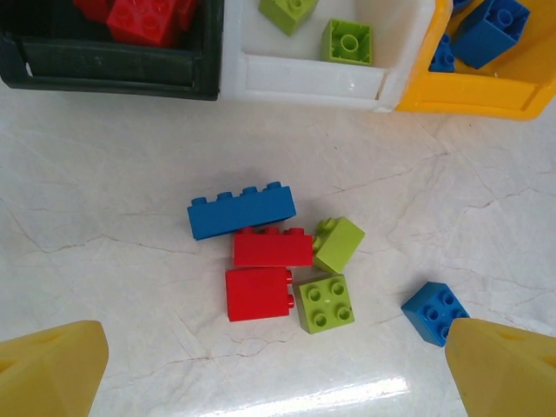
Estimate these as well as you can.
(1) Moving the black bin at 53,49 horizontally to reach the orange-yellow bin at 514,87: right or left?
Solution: Right
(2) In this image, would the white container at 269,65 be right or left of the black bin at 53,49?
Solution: Right
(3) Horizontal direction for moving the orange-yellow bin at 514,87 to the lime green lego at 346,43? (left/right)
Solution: Left
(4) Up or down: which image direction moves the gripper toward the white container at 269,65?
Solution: Up
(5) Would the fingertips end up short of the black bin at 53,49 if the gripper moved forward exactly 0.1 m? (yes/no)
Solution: Yes
